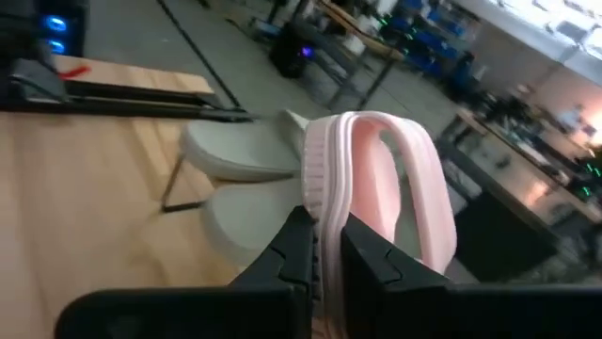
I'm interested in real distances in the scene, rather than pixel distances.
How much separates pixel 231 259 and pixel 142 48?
282.7 cm

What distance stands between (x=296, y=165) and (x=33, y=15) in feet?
1.315

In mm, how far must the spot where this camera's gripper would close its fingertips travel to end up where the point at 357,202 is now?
28

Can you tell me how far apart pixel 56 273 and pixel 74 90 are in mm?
333

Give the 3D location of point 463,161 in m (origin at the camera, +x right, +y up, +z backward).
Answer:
(1.441, 0.050, -2.685)

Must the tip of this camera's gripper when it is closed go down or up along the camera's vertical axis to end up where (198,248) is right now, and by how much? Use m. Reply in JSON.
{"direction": "down", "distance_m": 0.097}

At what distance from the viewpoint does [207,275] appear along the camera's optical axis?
41.3 centimetres

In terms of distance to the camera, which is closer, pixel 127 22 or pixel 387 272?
pixel 387 272

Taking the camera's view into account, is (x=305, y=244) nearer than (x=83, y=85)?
Yes

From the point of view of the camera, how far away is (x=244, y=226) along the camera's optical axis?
0.271m

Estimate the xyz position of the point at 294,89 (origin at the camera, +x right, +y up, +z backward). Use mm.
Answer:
(-52, 865, -3442)

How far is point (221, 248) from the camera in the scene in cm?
25.3

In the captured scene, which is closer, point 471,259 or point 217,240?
point 217,240

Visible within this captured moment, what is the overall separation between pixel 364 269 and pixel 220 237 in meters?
0.203

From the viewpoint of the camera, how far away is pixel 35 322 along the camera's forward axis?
0.292 m

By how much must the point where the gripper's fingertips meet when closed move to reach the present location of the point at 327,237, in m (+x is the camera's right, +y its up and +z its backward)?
(-0.002, -0.002, 0.020)

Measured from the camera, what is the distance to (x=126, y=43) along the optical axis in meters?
2.480

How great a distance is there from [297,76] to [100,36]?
2010 millimetres

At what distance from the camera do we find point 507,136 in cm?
259.3

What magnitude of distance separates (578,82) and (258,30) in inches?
167.62

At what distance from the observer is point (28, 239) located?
341 mm

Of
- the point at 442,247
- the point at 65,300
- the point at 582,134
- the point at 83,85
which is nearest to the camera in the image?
the point at 442,247

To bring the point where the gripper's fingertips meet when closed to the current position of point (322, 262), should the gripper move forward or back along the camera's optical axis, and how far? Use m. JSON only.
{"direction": "back", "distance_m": 0.021}

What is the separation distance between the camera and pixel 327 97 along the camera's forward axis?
11.682 feet

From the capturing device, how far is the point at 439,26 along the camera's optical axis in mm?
4891

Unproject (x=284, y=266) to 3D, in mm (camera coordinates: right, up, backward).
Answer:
(-3, -21, -65)

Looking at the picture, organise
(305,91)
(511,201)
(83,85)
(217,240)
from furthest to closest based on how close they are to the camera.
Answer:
(305,91) > (511,201) > (83,85) > (217,240)
